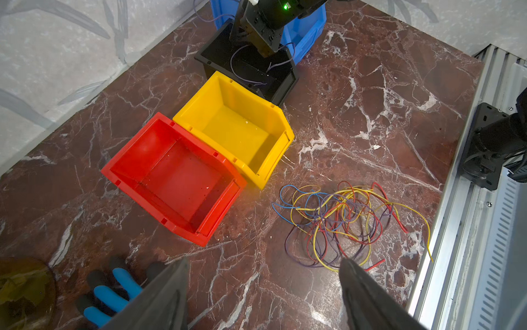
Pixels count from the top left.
For lining up with the yellow bin located at [236, 131], which lateral direction is correct for the gripper?
A: left
B: right
-> A
From the camera's view, is my hand to the left of the black bin located at [217, 48]?
A: No
B: Yes
-> A
Using the wrist camera's axes, express the position of the red bin located at [176, 183] relative to the yellow bin located at [236, 131] as left/right, up/down and forward/back distances.
A: left: 4.2 in, down: 3.8 in, back: 1.6 in
B: right: 4.2 in, up: 3.8 in, back: 1.6 in
C: right: 4.2 in, down: 3.8 in, back: 1.6 in
D: left: 4.2 in, up: 3.8 in, back: 1.6 in
-> A
To get to the red bin located at [176, 183], what vertical direction in the photo does the black bin located at [217, 48] need to move in?
A: down
B: up
-> A
